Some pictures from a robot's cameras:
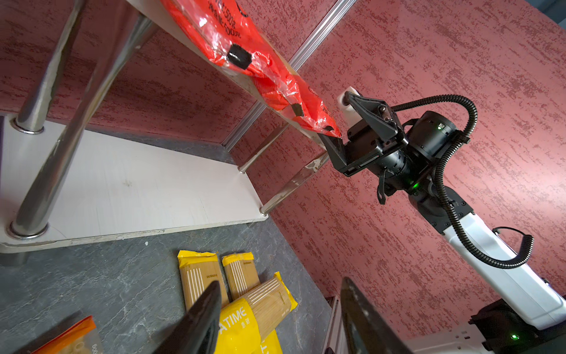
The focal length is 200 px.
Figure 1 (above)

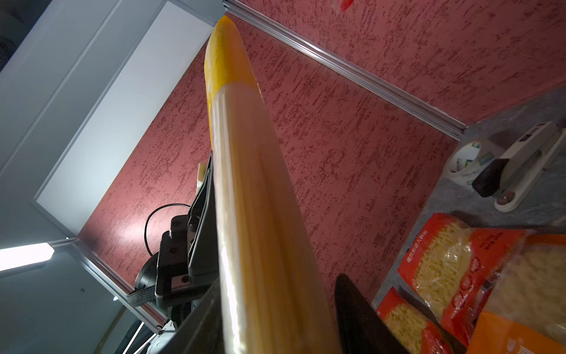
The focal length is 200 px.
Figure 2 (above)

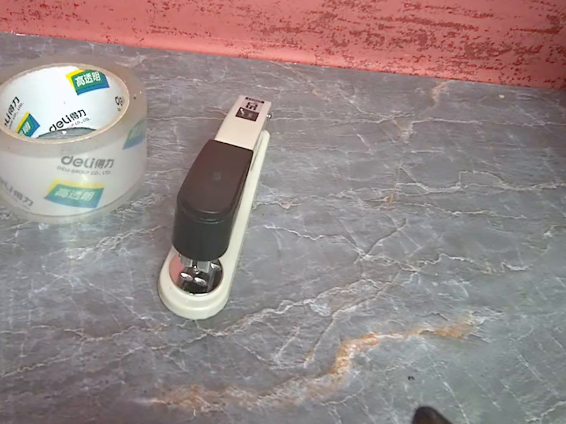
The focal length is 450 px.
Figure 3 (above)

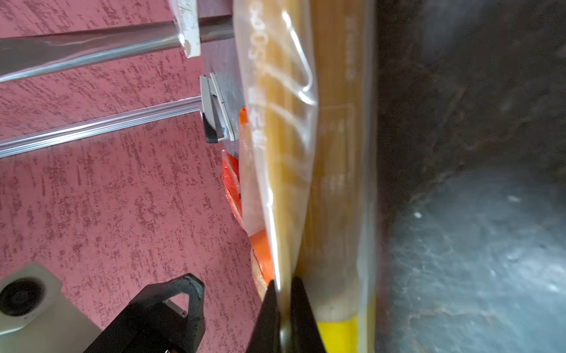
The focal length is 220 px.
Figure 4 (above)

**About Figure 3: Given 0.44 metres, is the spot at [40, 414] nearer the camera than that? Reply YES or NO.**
YES.

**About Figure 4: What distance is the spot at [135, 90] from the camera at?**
About 0.656 metres.

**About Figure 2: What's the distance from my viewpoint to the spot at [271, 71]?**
About 0.742 metres.

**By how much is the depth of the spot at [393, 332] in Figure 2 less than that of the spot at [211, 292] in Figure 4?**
0.329 metres.

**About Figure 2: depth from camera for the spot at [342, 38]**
About 0.619 metres.

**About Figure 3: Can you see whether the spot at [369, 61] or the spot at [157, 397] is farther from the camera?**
The spot at [369, 61].

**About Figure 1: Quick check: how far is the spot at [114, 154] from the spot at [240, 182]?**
About 0.327 metres.

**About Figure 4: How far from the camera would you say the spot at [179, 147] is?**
About 0.773 metres.

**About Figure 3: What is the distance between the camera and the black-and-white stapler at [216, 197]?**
About 0.201 metres.

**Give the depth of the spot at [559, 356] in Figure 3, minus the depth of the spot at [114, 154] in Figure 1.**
-0.099 metres.

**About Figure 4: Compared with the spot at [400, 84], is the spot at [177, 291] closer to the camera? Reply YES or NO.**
NO.

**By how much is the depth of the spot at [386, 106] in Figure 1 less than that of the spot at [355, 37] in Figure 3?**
0.159 metres.

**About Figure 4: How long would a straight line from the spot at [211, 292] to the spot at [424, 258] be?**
About 0.713 metres.

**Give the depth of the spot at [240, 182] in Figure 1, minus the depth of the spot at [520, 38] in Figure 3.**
0.169 metres.

